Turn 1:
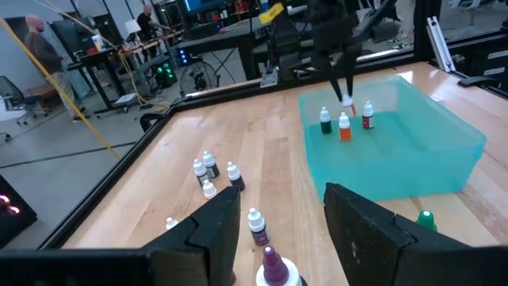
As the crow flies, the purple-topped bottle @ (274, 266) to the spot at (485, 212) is twenty-six centimetres.
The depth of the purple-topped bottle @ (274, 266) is fourteen centimetres.
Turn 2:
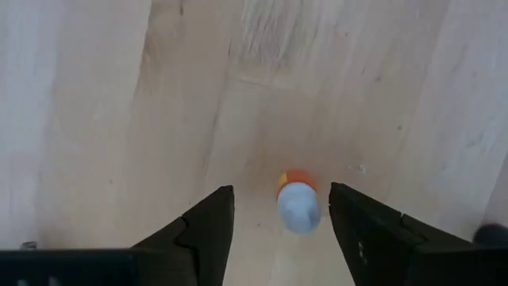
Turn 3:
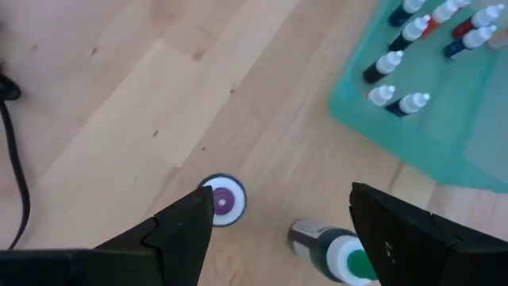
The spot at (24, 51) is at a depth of twenty-four centimetres.
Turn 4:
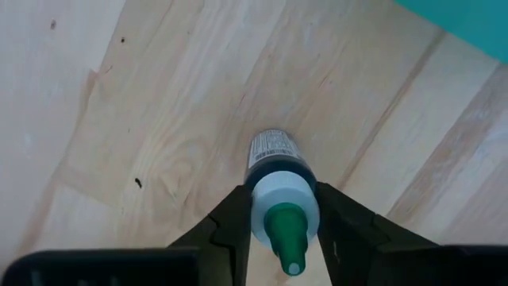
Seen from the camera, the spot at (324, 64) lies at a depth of eighteen centimetres.
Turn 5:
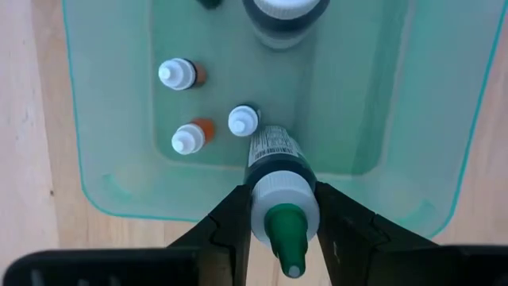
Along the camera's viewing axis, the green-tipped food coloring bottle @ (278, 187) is nine centimetres out.
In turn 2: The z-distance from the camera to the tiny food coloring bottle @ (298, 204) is nine centimetres.
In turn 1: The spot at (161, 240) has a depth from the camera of six centimetres.
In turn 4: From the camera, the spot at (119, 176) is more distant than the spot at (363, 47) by three centimetres.
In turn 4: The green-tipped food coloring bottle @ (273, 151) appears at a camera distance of thirteen centimetres.
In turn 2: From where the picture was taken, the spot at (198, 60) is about thirteen centimetres away.
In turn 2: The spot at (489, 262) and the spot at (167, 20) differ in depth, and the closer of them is the spot at (489, 262).
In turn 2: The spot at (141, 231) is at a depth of fifteen centimetres.
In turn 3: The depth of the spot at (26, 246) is twenty-one centimetres.
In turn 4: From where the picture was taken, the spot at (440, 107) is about eighteen centimetres away.
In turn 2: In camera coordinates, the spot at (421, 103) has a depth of twelve centimetres.
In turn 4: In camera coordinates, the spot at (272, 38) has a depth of seventeen centimetres.
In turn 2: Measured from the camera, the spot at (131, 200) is fourteen centimetres away.
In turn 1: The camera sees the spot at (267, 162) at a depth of forty-five centimetres.
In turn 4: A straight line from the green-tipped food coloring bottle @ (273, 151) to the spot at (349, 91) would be nine centimetres long.
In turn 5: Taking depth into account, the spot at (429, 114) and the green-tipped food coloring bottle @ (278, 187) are fifteen centimetres apart.
